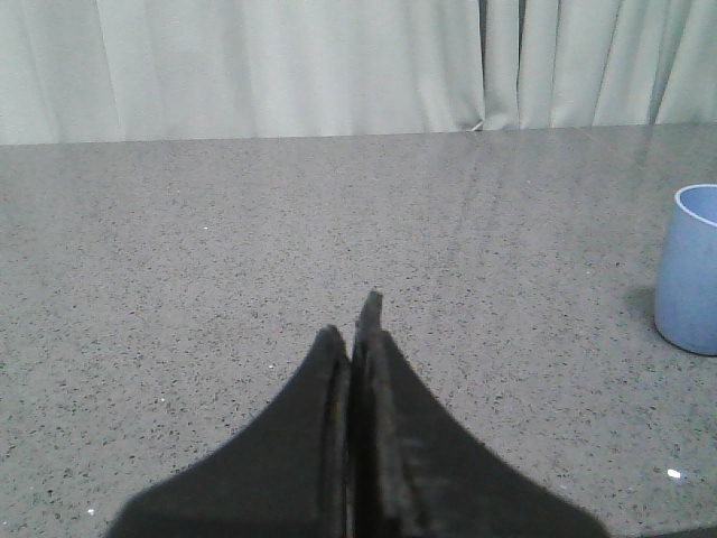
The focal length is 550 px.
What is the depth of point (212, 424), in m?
0.340
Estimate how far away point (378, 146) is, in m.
0.783
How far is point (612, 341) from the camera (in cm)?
41.1
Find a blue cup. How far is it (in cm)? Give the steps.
Pixel: (688, 270)
Edges: (685, 187), (685, 350)
Span in pixels = 350 − 187 = 163 px
Physical span ≈ 11.6 cm
Depth = focal length × physical span / span in pixels = 550 × 11.6 / 163 = 39.1 cm
